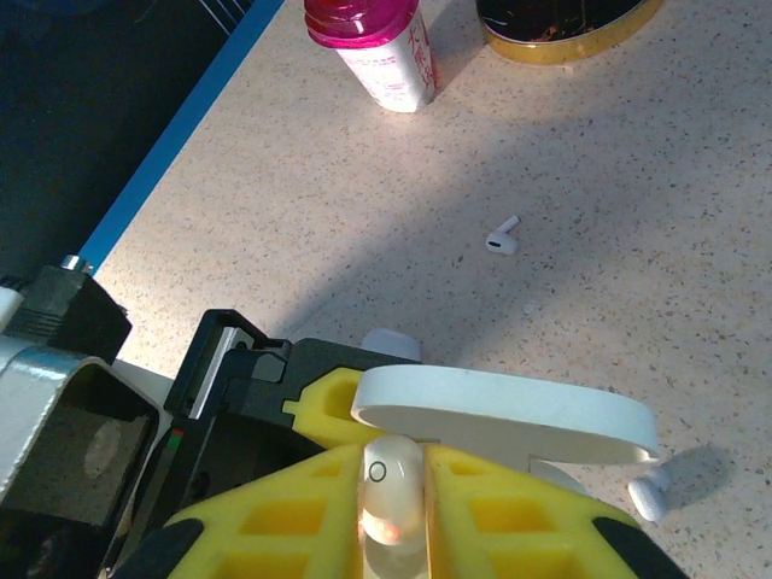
(1) Taking the lid as the fixed target, in which direction, right or left, must the pink-capped bottle travel within the frame?
Solution: Right
(2) Will moving the gripper forward by 0.52 m overshoot the pink-capped bottle at the fingertips? (Y/N)
Solution: Y
(3) Getting the pink-capped bottle to the gold-rimmed stand at column 568, row 23 means moving it which way on screen, right or left?
Solution: Right
